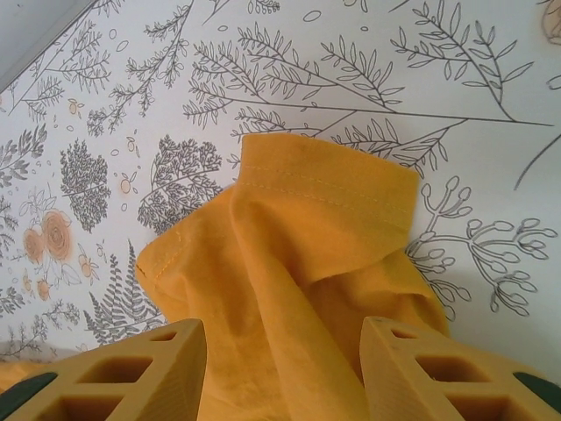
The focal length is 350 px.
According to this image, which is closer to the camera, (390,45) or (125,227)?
(390,45)

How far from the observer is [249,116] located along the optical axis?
16.5cm

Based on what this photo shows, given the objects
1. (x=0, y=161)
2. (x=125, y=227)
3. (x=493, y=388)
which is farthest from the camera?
(x=0, y=161)

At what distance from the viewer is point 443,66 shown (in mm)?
122

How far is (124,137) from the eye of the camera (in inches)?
8.34

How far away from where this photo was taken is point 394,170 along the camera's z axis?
0.417ft

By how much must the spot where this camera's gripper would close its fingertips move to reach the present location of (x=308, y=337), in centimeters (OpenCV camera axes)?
(0.9, 1.3, 3.4)

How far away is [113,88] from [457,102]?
0.192 m

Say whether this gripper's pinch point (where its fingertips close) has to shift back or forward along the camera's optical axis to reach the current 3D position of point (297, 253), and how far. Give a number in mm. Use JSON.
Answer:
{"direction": "forward", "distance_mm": 44}

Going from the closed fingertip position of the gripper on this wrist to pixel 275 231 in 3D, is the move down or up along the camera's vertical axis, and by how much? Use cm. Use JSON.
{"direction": "up", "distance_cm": 2.6}

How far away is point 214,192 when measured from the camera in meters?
0.182

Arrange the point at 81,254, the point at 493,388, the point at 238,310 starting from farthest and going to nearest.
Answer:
the point at 81,254, the point at 238,310, the point at 493,388

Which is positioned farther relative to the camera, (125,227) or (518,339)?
(125,227)

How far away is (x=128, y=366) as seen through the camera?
0.239 ft

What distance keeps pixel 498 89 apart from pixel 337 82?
0.057m

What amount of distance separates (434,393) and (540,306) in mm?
84

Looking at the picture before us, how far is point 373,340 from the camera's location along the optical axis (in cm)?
8.3

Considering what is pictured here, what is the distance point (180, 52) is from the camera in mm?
181

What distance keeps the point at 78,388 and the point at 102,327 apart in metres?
0.221

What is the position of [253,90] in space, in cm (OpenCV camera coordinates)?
(-1.3, -5.6, 16.2)

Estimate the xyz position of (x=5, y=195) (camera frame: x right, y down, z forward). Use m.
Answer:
(-0.243, -0.013, 0.301)

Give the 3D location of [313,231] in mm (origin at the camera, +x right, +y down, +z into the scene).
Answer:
(12, 8, 131)

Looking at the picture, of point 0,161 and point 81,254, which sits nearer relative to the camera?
point 81,254

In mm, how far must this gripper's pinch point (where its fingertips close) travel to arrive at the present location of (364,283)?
51

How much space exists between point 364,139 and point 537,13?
0.065 m

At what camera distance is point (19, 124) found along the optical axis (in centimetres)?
27.4

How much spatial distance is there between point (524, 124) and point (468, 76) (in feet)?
0.080
